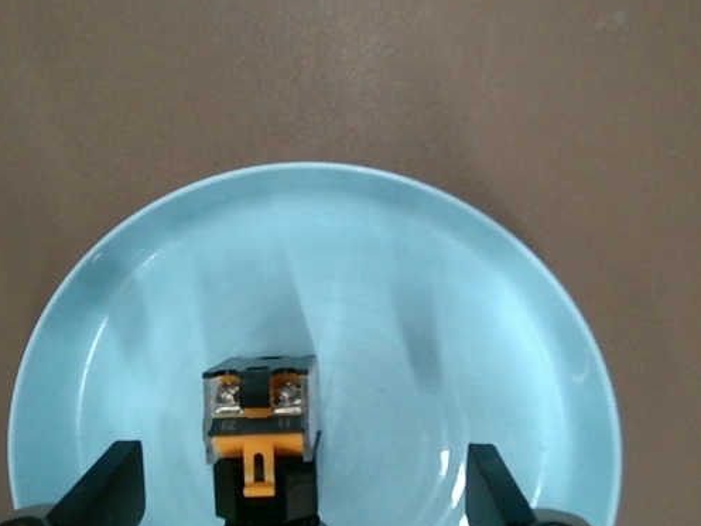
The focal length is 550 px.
Depth difference? the blue plate at [307, 225] vs. the orange switch at [262, 451]. Reply in plain English. It's 25mm farther away.
Depth difference? the point at [399, 494] vs. the point at [219, 461]. Reply in plain English. It's 33mm farther away.
Depth of the point at [607, 331] from the viewer? Reply in plain English. 180mm or so.
Where along the depth axis is the point at [375, 498], counting from the camera? Reply in plain English. Looks like 182mm.
what depth is the point at [127, 126] at
Reply in plain English. Around 174mm.
